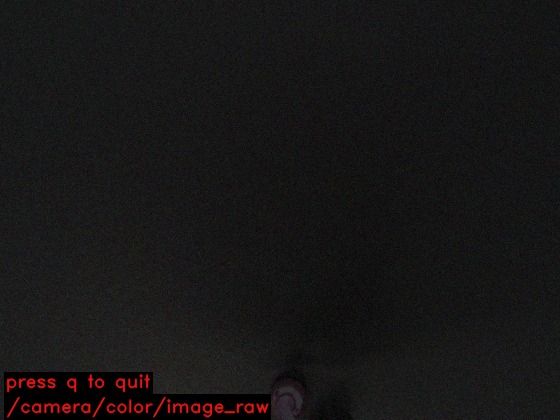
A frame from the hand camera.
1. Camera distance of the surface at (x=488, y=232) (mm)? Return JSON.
{"answer_mm": 129}
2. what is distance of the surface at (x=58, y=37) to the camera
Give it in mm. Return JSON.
{"answer_mm": 133}
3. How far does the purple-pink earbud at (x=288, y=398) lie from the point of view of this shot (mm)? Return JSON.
{"answer_mm": 117}
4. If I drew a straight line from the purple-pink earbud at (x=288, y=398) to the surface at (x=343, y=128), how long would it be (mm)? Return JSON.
{"answer_mm": 90}
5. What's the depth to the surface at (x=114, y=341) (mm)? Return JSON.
{"answer_mm": 129}
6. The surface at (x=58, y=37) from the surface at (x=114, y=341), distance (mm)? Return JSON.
{"answer_mm": 108}
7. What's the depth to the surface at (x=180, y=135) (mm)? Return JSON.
{"answer_mm": 131}
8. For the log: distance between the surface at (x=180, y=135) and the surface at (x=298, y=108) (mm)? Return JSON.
{"answer_mm": 42}
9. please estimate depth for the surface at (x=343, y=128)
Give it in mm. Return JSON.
{"answer_mm": 131}
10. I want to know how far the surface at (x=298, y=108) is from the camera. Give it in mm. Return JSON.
{"answer_mm": 131}
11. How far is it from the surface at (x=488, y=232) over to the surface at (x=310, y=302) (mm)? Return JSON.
{"answer_mm": 66}
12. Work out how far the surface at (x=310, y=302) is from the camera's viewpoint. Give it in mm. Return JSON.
{"answer_mm": 129}
